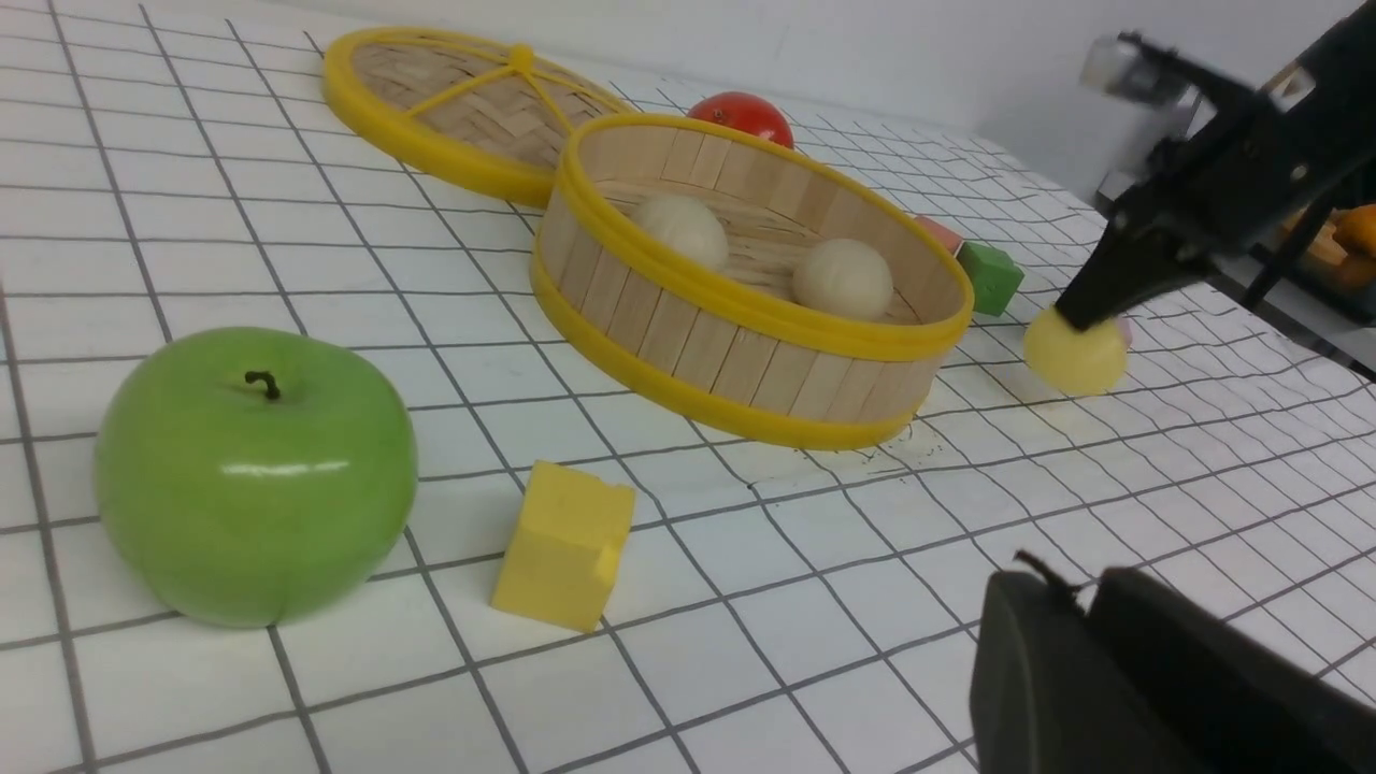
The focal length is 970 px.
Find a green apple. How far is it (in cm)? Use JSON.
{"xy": [255, 444], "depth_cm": 23.5}
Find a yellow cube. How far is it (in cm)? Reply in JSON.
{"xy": [561, 562], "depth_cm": 29.4}
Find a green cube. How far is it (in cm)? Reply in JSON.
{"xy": [995, 275], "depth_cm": 63.6}
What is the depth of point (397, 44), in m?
0.591
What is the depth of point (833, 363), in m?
0.408
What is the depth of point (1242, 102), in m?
0.440
